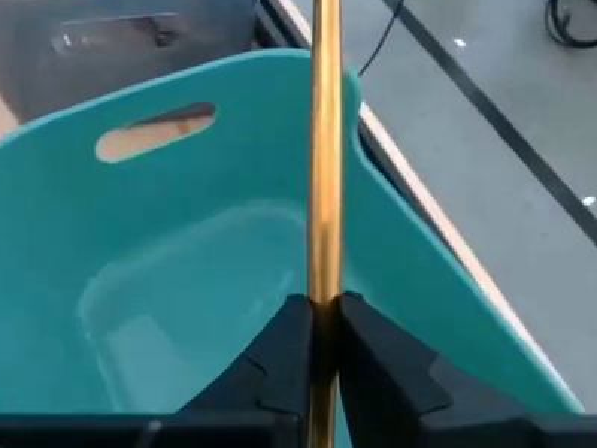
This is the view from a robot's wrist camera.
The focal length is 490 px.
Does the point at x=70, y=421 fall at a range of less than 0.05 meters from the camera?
Yes.
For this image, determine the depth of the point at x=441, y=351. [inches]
7.4 inches.
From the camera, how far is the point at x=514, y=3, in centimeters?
186.8 centimeters.
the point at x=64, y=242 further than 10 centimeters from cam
Yes.
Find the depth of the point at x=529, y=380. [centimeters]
16.0 centimeters.
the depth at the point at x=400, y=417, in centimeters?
6.7 centimeters.
